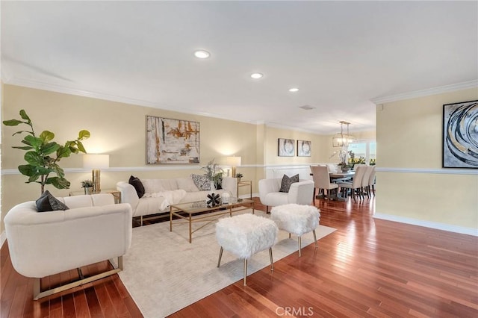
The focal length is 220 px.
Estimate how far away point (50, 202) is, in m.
1.991
